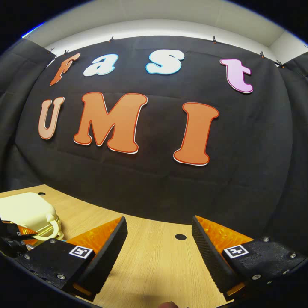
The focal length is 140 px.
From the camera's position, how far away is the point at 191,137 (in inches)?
21.99

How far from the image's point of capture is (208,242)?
3.23 inches

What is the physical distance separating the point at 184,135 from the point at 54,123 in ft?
2.445

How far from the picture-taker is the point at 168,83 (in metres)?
0.564

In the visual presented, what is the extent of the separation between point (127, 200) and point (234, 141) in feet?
1.955

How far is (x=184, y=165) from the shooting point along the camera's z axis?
574 millimetres

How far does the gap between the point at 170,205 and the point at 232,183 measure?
1.043 feet

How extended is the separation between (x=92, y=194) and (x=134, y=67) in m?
0.813

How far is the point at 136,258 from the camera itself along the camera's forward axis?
13.34 inches

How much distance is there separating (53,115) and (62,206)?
2.008ft

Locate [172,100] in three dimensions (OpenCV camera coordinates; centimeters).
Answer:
(7.9, -26.5, 56.3)

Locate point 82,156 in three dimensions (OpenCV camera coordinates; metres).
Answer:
(-0.364, 0.011, 0.641)

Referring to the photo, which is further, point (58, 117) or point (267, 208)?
point (58, 117)

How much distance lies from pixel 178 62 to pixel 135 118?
412 millimetres

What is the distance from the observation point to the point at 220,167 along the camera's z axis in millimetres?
551

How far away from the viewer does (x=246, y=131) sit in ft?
1.694

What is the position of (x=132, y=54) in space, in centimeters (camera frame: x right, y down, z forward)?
(-13.8, -66.6, 60.8)

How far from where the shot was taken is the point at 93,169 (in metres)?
0.643

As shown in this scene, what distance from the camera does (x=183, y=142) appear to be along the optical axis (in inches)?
22.27

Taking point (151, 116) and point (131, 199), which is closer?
point (151, 116)

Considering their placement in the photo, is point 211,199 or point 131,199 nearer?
point 211,199
